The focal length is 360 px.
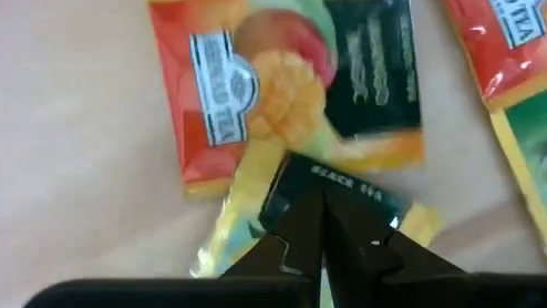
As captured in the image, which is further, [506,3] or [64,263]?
[64,263]

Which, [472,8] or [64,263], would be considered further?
[64,263]

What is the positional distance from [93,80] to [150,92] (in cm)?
1.7

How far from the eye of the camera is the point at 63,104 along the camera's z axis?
0.113 metres

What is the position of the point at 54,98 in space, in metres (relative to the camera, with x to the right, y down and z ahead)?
(-0.067, -0.017, 0.113)

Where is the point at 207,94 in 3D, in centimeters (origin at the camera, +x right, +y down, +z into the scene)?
(-1.9, -1.8, 10.7)

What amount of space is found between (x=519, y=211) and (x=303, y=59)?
0.086 meters

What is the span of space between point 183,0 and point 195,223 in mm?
68

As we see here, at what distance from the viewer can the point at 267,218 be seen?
112 millimetres

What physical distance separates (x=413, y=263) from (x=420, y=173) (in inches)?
2.29

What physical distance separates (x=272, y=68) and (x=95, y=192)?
0.069 meters

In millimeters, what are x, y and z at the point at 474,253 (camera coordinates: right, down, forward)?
(67, 33, 117)

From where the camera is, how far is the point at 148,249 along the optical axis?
0.121 metres

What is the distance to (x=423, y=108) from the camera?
109mm

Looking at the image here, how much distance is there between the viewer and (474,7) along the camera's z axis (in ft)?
0.328

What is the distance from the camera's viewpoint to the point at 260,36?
0.342 ft

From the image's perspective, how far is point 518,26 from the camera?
100 millimetres

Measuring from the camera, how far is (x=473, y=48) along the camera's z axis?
0.102 m

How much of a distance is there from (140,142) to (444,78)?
0.096 m

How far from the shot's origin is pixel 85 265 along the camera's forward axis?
123 millimetres
